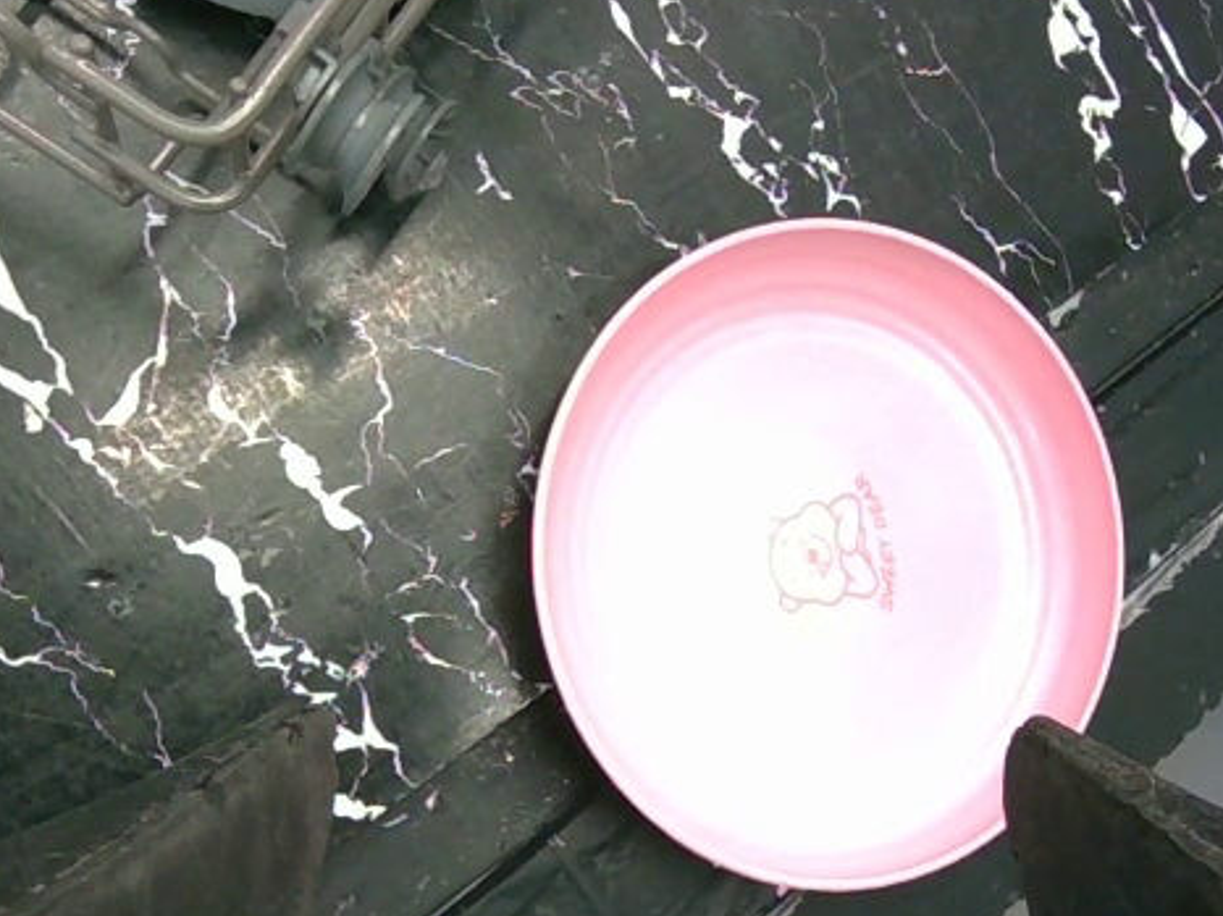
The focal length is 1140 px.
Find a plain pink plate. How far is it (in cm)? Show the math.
Pixel: (825, 552)
Edges: (826, 221), (826, 888)
Size in pixels = 888 - 221 = 667 px
Actual size ≈ 19.8 cm
Distance = focal length × actual size / size in pixels = 1140 × 19.8 / 667 = 33.8 cm
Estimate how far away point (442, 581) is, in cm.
32.3
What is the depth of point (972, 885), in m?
0.379
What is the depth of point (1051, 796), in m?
0.131
